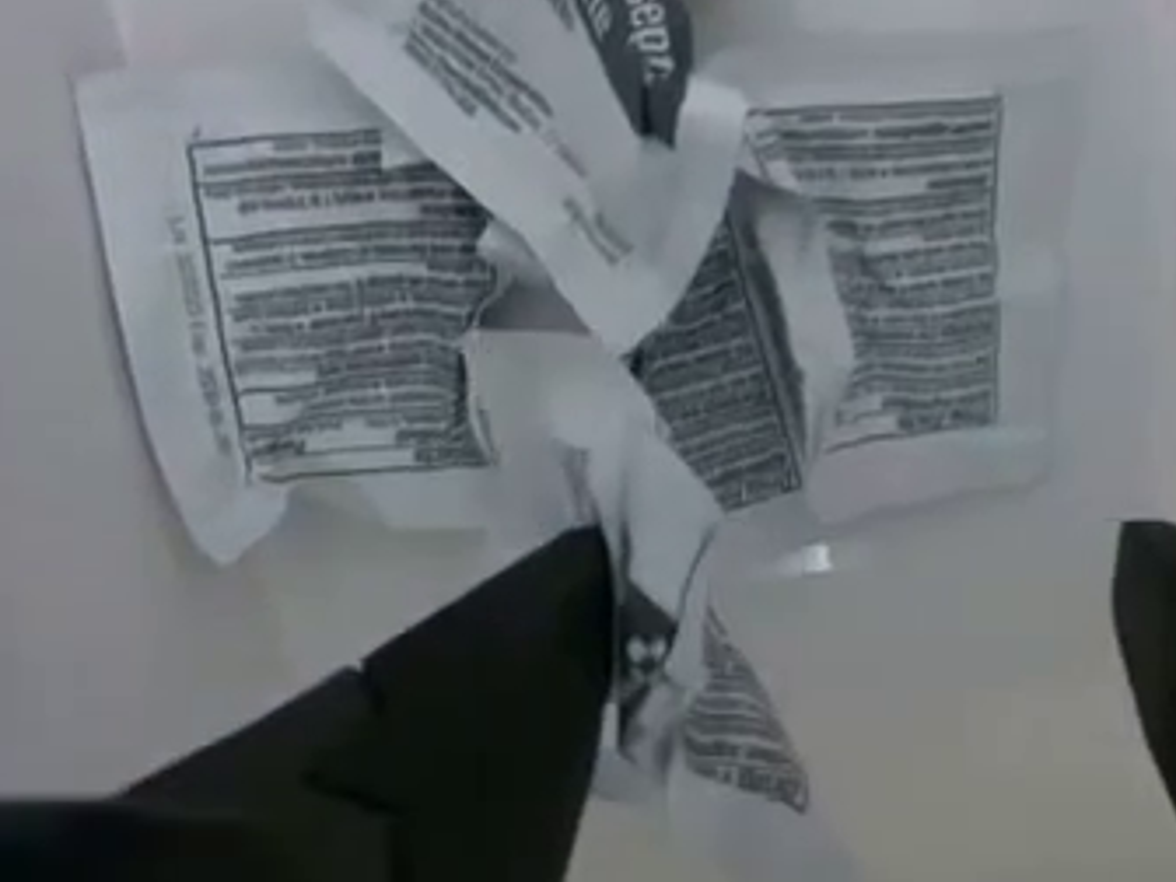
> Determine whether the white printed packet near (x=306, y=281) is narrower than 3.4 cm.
Nope
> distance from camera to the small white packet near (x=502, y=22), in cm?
11.2 cm
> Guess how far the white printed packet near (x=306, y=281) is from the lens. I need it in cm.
13.1 cm
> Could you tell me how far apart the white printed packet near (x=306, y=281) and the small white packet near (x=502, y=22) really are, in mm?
41 mm
